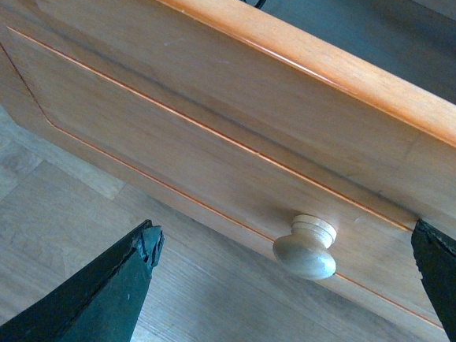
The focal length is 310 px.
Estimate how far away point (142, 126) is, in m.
0.12
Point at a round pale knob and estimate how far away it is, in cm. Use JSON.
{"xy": [302, 251], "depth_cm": 11.0}
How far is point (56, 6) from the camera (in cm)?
9.0
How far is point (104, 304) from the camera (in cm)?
7.0
